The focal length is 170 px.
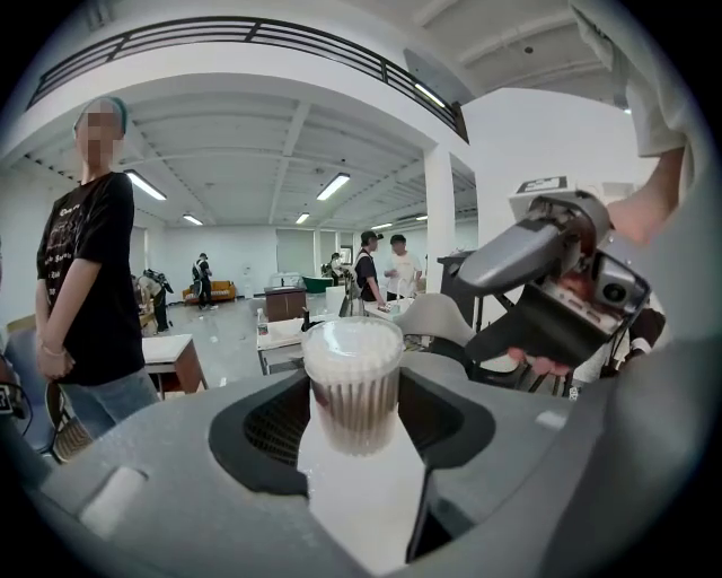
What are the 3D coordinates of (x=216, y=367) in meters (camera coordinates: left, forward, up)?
(1.792, 1.676, -1.041)

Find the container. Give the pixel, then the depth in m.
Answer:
[351,384], 0.088 m

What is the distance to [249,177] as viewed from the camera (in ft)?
8.252

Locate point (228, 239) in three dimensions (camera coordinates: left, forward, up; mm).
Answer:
(4026, 4503, 1439)

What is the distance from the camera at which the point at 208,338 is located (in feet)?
7.753

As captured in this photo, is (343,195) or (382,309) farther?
(343,195)

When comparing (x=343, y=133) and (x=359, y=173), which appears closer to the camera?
(x=343, y=133)

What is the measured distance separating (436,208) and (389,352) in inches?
79.89

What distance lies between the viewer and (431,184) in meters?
1.701

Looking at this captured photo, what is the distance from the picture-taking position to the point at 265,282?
520.4 cm

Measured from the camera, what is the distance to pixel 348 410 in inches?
3.68

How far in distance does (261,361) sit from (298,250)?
477.3 centimetres

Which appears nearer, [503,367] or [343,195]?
[503,367]

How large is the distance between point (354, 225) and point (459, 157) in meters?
3.918

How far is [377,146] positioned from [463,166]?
1248 millimetres

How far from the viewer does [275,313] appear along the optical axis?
3036 mm

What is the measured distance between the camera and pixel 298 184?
10.165ft

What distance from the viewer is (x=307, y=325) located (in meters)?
1.126
